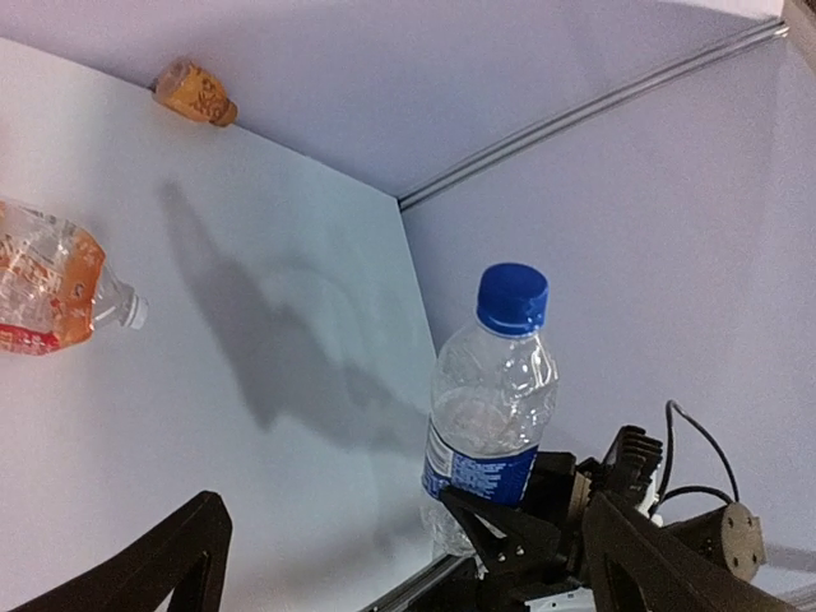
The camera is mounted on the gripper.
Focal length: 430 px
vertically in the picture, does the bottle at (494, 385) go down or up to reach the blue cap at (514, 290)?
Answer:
up
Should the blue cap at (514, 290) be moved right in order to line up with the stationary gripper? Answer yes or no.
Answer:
no
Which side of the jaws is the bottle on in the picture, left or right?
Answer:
right
